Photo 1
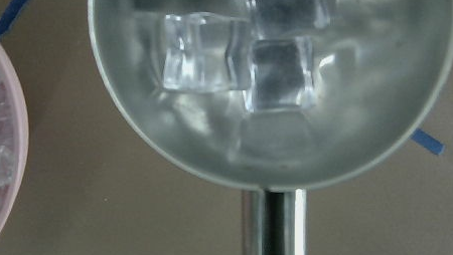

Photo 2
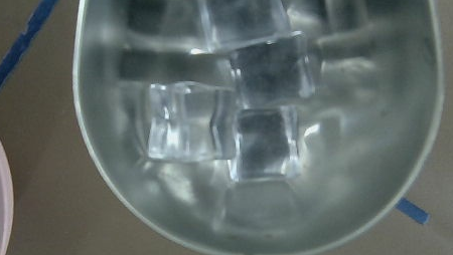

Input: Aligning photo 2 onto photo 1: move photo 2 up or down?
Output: Up.
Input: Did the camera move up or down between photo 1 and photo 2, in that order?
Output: Up.
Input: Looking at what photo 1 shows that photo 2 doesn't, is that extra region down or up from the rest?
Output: Down.
